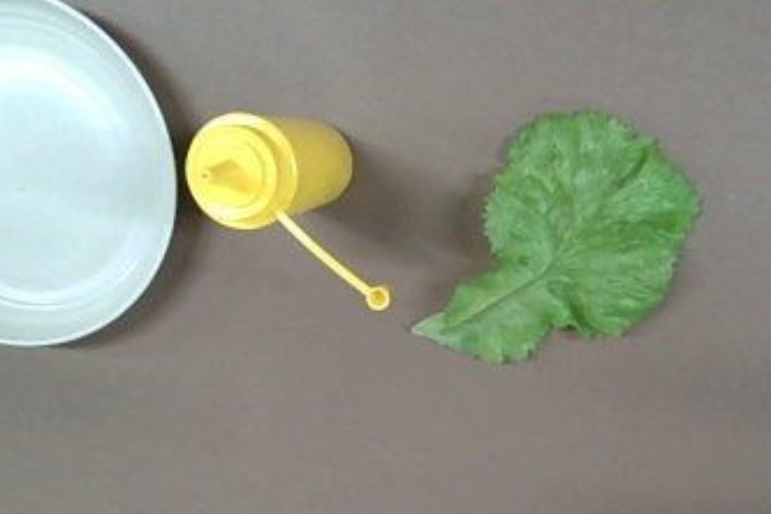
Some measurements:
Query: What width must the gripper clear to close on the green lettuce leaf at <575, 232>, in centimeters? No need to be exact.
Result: Around 11 cm across.
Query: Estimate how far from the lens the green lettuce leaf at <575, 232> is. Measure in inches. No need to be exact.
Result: The green lettuce leaf at <575, 232> sits about 20 in away.
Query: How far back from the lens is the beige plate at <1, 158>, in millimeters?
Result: I'd estimate 512 mm.
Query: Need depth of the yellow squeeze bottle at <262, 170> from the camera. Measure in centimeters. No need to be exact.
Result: Around 36 cm.
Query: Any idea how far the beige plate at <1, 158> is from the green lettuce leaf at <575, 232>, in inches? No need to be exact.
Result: approx 13 in
